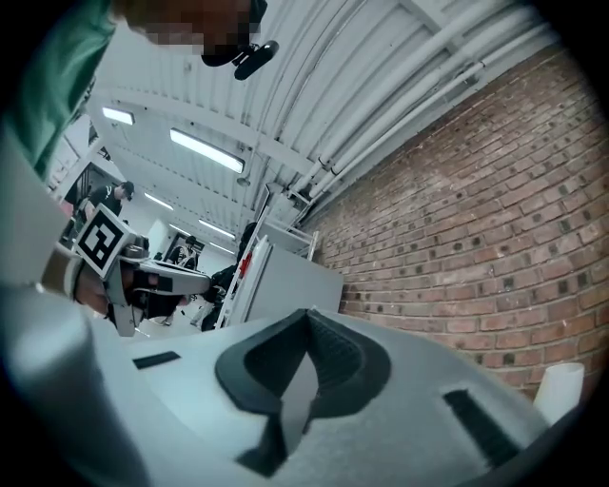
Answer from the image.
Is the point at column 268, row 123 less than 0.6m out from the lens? no
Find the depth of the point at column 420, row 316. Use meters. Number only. 0.45
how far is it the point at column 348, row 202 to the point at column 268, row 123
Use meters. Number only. 1.32
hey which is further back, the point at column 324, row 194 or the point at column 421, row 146 point at column 324, row 194
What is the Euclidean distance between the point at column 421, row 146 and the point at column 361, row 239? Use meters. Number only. 0.81
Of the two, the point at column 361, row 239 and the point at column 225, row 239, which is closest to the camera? point at column 361, row 239
